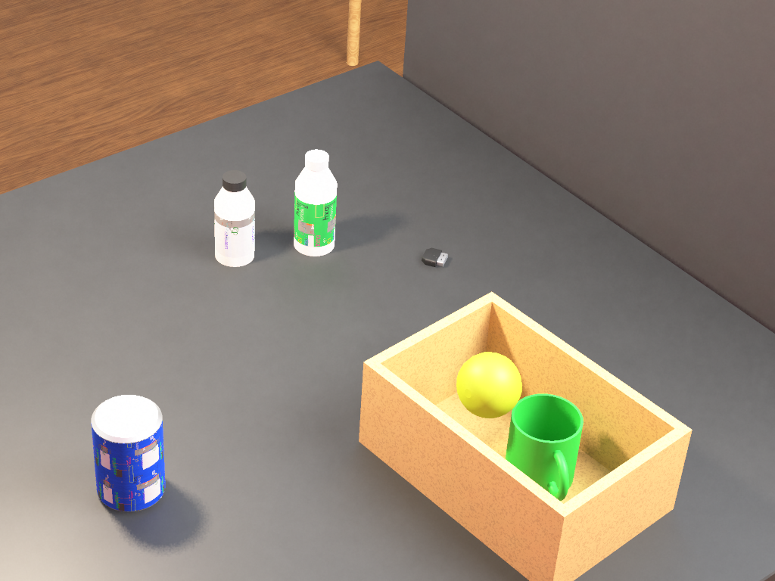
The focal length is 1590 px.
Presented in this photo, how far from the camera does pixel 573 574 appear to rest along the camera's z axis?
1664 mm

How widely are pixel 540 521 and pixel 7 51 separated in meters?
2.502

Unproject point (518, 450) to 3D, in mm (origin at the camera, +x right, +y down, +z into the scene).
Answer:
(142, 174, 1736)

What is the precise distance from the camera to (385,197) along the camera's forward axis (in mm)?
2205

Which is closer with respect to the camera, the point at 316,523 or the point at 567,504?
the point at 567,504

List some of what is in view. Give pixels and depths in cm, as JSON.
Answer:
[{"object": "mug", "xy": [544, 455], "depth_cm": 171.9}]

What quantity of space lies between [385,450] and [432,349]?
126 mm

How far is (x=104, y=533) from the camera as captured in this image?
1689 millimetres

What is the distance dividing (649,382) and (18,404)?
0.749 metres

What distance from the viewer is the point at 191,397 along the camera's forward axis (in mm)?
1863

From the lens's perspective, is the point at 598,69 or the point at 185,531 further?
the point at 598,69

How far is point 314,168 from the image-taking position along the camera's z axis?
6.622 feet

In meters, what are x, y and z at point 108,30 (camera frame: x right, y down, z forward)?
(-0.673, -0.627, 3.842)

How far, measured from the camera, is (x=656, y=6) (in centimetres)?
206.4

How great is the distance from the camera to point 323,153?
79.95 inches

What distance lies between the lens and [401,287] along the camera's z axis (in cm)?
204.9

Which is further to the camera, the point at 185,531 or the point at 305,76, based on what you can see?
the point at 305,76

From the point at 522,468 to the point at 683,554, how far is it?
7.64 inches
